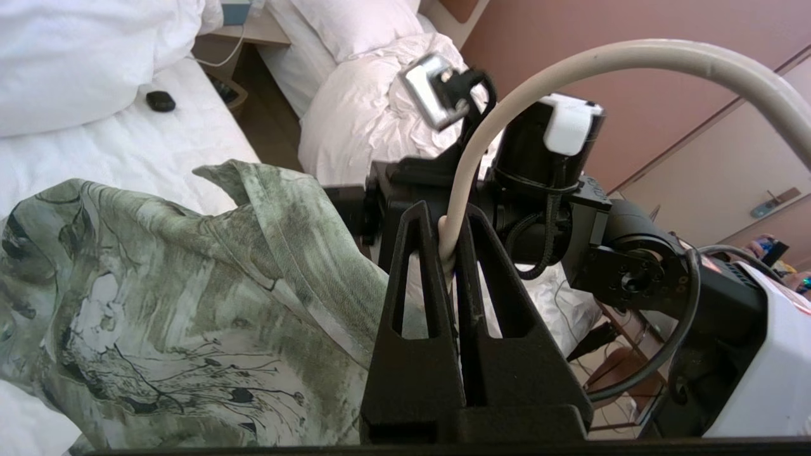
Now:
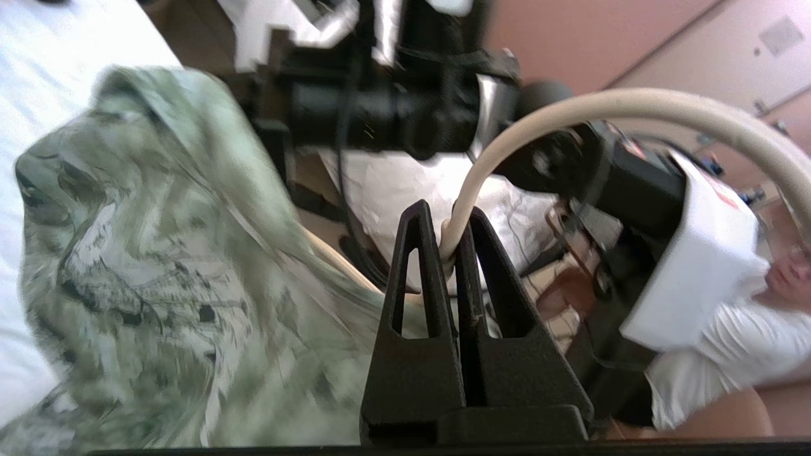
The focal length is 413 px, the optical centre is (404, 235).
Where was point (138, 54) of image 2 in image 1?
[225, 151]
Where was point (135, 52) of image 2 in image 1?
[223, 150]
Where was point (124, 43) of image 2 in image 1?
[214, 140]
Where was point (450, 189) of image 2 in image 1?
hidden
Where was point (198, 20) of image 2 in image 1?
[270, 115]
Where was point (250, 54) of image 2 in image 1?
[315, 145]
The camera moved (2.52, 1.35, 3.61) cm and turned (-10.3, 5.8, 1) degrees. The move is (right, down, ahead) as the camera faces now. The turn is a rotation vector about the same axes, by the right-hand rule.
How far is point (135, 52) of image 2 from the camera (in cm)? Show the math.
Match in image 1: (223, 150)
Lens distortion: small
Corrected for the turn = (223, 150) rotated by (10.3, -5.8, -1) degrees = (156, 66)
Shift in x = 156 - 135 = 21 px
Pixels from centre = 156 - 404 = -248 px
Depth = (focal length × move right - pixels from centre × move ahead) / shift = (413 × 2.52 - (-248) × 3.61) / 21 = (1040.76 - (-895.28)) / 21 = 1936.04 / 21 = 92.2 cm
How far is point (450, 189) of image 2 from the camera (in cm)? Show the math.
Match in image 1: hidden, so can't triangulate
Depth by eye ≈ 127.0 cm
